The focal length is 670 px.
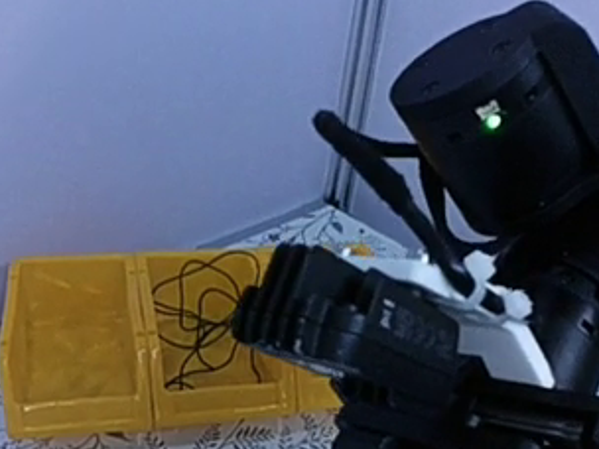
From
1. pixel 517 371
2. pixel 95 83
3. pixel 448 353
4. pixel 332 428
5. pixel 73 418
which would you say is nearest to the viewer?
pixel 448 353

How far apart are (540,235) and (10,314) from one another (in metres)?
0.45

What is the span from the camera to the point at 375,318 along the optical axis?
14.1 cm

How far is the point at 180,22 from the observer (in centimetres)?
65.9

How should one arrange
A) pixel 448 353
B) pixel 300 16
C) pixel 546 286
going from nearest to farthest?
pixel 448 353
pixel 546 286
pixel 300 16

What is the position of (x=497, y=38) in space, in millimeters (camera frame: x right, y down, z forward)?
(66, -62, 212)

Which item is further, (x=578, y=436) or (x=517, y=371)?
(x=517, y=371)

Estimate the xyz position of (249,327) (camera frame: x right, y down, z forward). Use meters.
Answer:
(-0.011, 0.023, 0.148)

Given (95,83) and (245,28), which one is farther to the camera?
(245,28)

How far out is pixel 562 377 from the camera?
199 mm

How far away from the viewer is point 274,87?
0.81 m

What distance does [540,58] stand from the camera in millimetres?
196

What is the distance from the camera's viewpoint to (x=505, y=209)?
216mm

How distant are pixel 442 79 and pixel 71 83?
1.565 ft

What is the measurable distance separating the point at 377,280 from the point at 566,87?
105 mm

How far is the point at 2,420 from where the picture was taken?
52.3cm

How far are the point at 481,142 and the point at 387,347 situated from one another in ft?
0.29

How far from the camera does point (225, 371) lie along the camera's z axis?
613 millimetres

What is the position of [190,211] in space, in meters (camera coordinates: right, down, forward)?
(-0.130, -0.015, 0.793)

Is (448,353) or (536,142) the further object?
(536,142)

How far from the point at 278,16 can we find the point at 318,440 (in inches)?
18.58

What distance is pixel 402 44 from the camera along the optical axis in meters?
0.85

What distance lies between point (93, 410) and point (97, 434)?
0.04 m
